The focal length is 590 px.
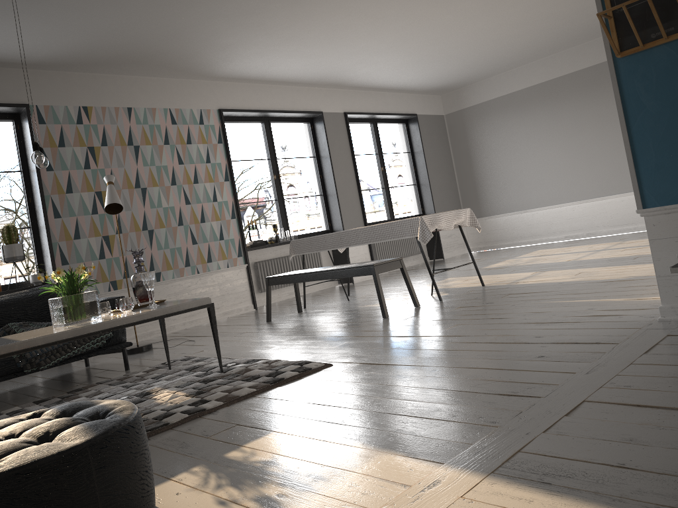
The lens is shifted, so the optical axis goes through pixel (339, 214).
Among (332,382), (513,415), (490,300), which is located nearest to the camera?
(513,415)

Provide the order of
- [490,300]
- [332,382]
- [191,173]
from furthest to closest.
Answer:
[191,173] → [490,300] → [332,382]

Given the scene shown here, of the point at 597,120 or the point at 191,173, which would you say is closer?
the point at 191,173

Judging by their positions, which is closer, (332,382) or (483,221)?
(332,382)

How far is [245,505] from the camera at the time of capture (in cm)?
175

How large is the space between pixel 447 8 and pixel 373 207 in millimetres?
48861

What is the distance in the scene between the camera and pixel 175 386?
357 centimetres

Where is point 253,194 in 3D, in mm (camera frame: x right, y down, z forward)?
(-6676, -1509, 45962)

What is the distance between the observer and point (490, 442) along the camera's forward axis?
189 cm

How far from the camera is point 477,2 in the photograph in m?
6.47

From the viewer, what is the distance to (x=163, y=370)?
13.8ft

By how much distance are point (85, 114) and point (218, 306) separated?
267 centimetres

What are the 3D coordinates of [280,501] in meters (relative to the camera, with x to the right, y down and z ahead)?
(-0.17, 0.85, 1.74)

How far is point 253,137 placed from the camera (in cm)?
4677

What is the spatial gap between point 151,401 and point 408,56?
6.12 m

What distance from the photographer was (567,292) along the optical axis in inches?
177

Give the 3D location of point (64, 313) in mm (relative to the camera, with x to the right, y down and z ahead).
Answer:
(-1581, 576, 3375)

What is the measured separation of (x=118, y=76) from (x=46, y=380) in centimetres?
347

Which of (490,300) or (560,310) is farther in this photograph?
(490,300)

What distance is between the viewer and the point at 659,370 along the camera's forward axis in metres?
2.29

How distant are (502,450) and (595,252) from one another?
5777 millimetres

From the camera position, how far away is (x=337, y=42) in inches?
272

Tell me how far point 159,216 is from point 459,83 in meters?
5.97
